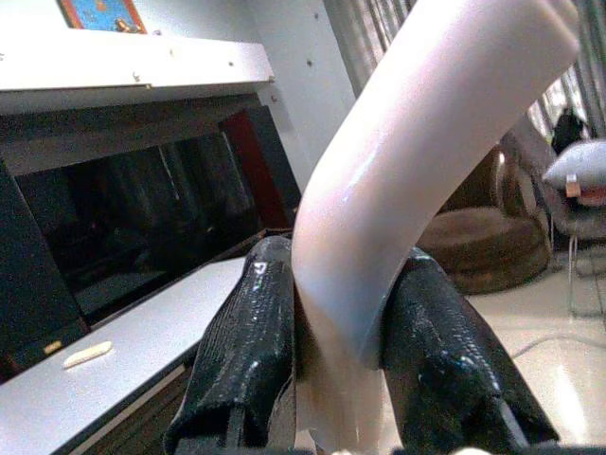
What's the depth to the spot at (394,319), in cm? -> approx. 7 cm
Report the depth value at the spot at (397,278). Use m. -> approx. 0.07 m
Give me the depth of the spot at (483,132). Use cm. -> approx. 6 cm
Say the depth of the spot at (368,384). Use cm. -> approx. 8 cm
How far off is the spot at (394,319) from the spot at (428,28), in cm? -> approx. 5 cm
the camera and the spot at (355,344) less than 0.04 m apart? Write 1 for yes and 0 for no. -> 0
